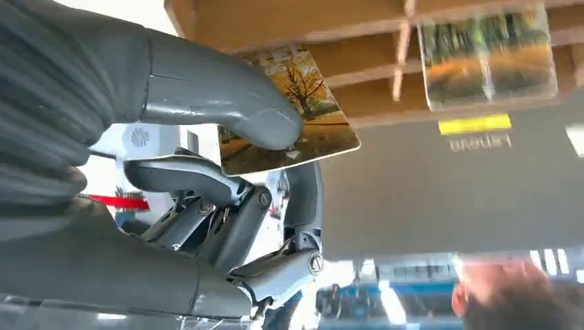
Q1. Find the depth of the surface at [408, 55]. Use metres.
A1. 0.16

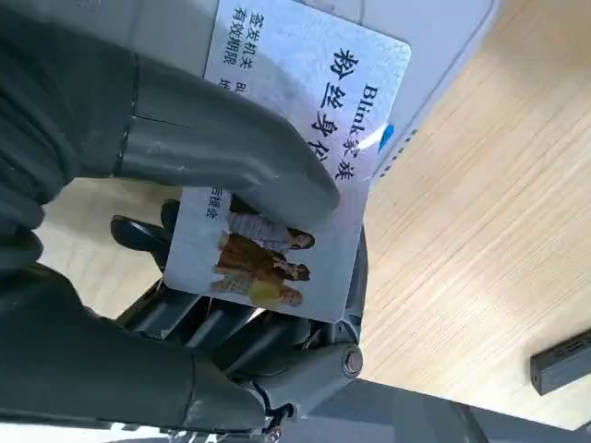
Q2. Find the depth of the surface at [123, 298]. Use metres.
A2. 0.21

